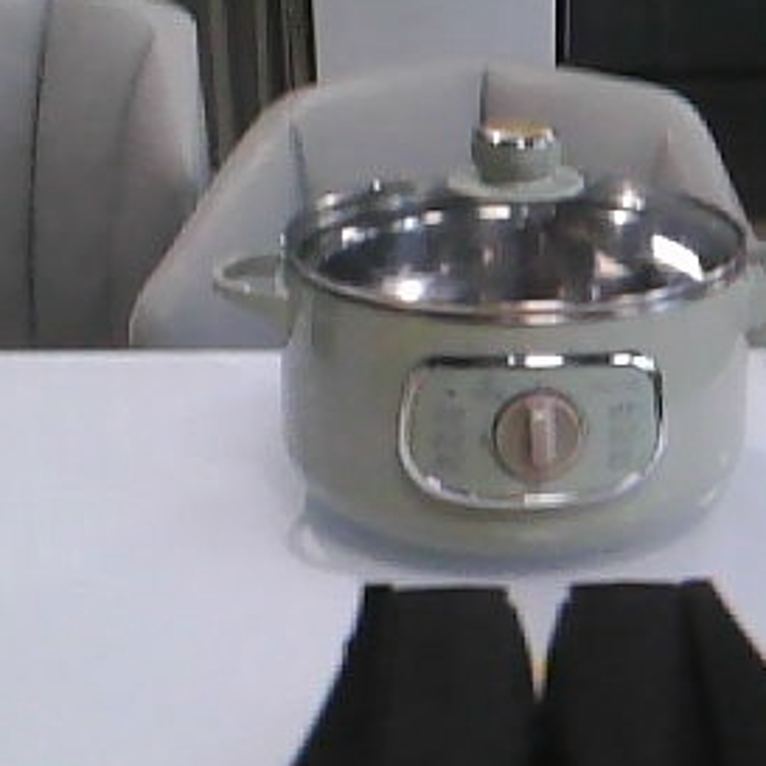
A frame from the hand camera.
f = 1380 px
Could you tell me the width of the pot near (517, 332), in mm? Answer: About 250 millimetres, judging by the image.
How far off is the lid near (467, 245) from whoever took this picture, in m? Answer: About 0.689 metres from the camera.
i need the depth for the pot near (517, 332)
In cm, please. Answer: About 60.2 centimetres.
